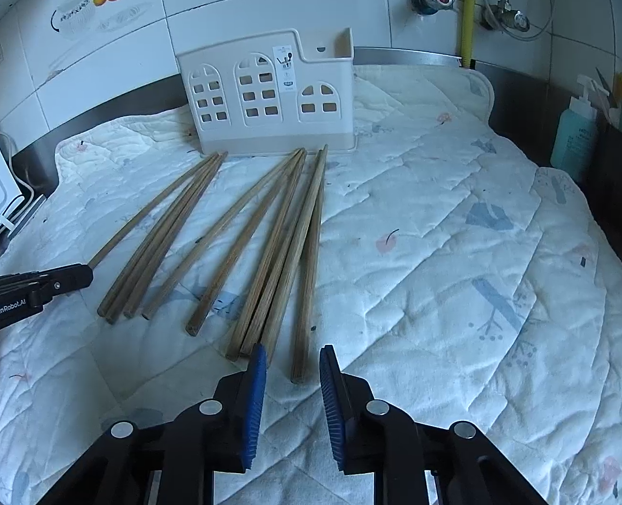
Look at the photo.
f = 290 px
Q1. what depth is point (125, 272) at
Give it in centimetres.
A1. Point (125, 272) sits about 19.0 cm away.

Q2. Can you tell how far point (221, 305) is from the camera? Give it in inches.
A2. Maybe 6.4 in.

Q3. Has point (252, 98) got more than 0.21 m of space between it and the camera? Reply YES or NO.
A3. YES

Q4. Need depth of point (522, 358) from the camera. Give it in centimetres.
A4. 11.7 cm from the camera.

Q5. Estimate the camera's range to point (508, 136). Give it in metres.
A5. That's 0.387 m.

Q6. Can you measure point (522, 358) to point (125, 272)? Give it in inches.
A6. About 10.5 in, straight-line.

